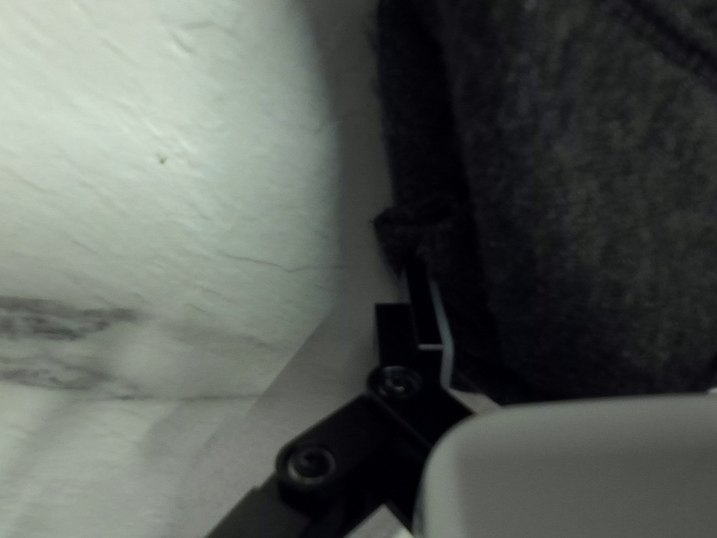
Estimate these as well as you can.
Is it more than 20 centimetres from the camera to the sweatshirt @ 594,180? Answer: no
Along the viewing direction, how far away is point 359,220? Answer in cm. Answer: 14.5 centimetres
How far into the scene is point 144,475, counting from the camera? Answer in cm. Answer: 15.3 centimetres
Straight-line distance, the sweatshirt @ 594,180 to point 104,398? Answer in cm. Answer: 11.4 centimetres
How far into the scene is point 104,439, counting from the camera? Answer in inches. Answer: 5.5 inches
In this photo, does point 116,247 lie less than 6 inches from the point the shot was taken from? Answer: yes
